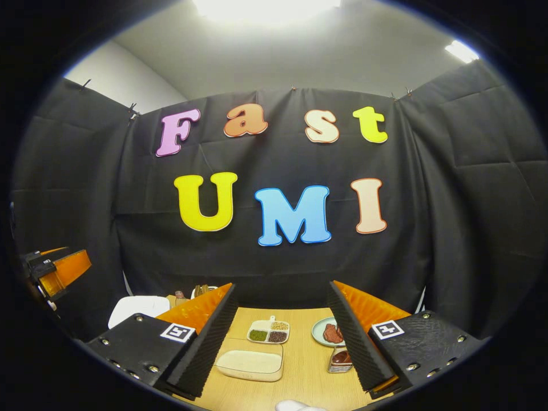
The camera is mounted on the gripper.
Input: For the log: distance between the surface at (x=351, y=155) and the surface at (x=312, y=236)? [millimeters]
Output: Around 510 mm.
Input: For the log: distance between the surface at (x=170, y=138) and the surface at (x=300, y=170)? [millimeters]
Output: Around 757 mm.
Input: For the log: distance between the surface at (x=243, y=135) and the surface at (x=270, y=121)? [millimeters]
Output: Around 169 mm.
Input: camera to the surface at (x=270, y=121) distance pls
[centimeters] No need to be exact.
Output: Around 89 cm.
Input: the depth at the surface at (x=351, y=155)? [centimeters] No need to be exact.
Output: Around 87 cm.
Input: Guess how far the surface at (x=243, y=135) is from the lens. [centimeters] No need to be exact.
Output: Around 87 cm.
